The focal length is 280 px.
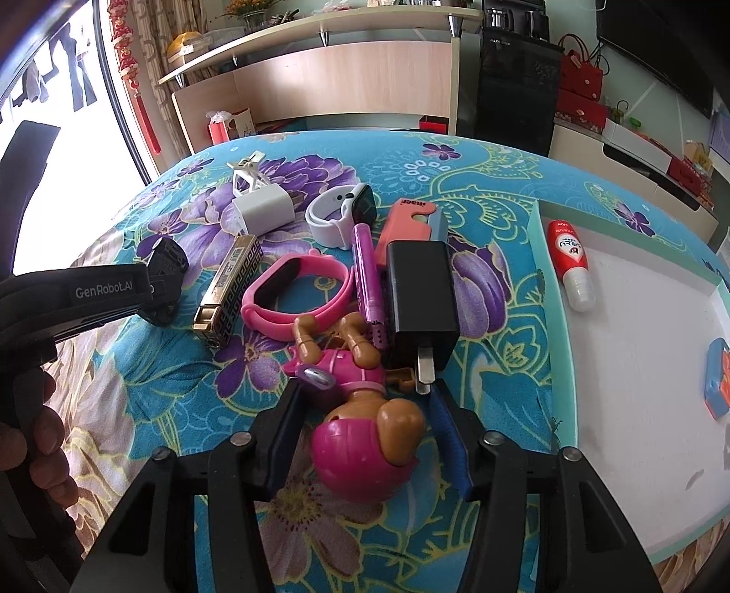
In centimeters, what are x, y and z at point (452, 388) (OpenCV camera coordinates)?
(4.1, 3.5, 12.2)

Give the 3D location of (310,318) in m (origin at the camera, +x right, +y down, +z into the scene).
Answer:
(-0.025, 0.002, 0.130)

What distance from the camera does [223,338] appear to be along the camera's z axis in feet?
0.46

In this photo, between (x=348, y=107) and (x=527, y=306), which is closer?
(x=527, y=306)

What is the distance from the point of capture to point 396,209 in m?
0.18

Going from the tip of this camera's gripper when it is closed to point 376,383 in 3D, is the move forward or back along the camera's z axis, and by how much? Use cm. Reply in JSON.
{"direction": "back", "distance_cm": 2.7}

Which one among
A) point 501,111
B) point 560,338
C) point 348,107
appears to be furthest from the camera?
point 348,107

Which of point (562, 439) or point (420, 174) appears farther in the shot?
point (420, 174)

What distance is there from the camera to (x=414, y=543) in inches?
3.19

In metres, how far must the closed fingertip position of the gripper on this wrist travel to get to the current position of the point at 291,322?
0.05

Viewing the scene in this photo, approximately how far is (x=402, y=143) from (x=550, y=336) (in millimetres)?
272

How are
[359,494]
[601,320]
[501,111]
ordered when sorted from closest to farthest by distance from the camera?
1. [359,494]
2. [601,320]
3. [501,111]

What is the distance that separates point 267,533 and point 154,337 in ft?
0.47

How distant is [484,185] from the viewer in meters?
0.22

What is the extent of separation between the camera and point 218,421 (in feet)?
0.38

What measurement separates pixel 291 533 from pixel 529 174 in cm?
34.9

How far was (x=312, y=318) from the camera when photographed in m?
0.13

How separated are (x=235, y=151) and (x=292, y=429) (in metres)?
0.42

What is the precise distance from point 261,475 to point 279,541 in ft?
0.18

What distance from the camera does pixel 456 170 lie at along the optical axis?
0.24 meters

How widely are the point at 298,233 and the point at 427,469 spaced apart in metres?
0.18

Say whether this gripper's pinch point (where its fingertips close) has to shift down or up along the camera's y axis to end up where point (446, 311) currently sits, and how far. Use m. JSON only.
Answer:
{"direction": "up", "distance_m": 0.037}

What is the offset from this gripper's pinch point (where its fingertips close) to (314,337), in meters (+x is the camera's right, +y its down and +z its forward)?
(-0.026, -0.025, 0.011)

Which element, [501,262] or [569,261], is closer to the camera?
[569,261]

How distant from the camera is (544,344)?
13.0 cm

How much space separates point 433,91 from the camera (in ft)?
3.11

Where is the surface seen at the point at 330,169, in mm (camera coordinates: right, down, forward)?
(-35, -148, 260)
